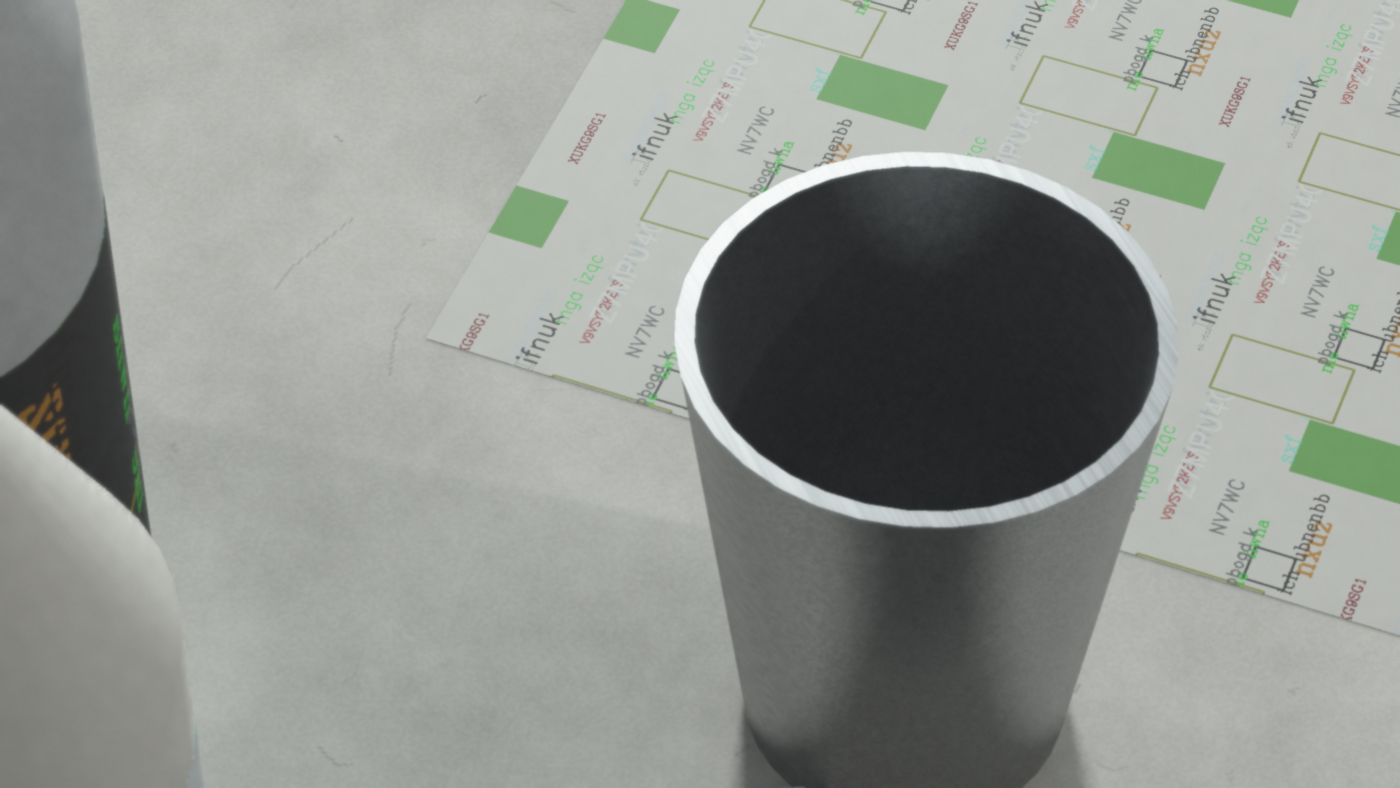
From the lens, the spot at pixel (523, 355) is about 32.4 inches away.
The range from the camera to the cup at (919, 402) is 29.9 inches.
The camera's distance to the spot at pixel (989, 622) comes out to 27.6 inches.
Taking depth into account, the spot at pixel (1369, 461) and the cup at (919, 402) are 3.8 inches apart.
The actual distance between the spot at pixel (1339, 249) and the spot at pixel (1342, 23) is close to 2.4 inches.
